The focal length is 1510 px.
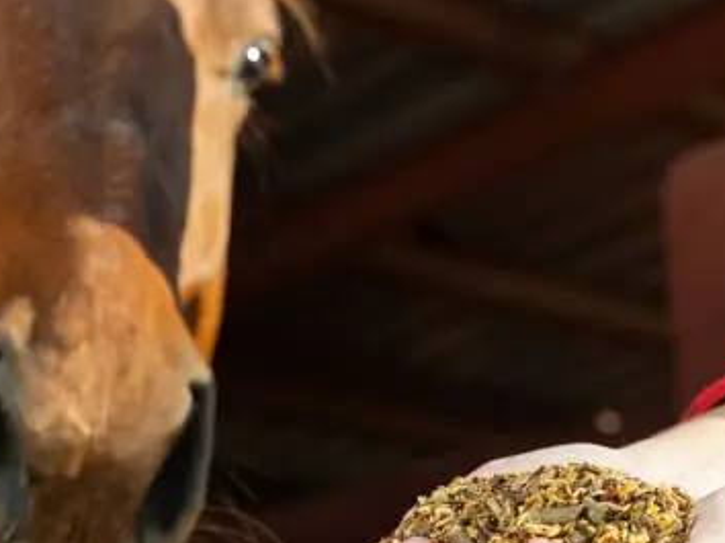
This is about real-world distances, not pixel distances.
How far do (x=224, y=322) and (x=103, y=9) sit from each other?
6.27 ft

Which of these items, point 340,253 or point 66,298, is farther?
point 340,253

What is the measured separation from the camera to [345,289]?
333 cm

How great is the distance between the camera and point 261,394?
3.55 m

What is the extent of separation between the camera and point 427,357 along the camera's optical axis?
371 cm

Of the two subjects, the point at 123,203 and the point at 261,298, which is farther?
the point at 261,298

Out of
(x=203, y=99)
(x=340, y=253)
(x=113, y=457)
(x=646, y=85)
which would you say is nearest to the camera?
(x=113, y=457)

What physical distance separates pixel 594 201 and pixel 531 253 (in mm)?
230

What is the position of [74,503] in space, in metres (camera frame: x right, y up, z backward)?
(-0.22, -0.17, -1.12)

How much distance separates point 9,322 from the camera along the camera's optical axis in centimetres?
114

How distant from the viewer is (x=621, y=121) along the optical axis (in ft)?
8.58

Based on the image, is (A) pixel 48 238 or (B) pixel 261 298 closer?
(A) pixel 48 238

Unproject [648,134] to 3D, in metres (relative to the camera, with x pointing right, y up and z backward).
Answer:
(0.55, 0.26, -2.93)

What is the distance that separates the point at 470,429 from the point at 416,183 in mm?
1075

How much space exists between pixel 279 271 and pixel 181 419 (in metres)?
1.85

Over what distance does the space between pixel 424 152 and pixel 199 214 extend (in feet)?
4.63

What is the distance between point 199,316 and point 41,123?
28 centimetres

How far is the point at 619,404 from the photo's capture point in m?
3.95

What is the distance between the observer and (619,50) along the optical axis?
2.57 m

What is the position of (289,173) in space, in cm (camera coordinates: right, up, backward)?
(-14, 19, -284)

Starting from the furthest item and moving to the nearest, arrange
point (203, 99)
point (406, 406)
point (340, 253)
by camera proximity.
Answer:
point (406, 406), point (340, 253), point (203, 99)

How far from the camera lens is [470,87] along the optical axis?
8.85 ft

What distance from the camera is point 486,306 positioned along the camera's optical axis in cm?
354
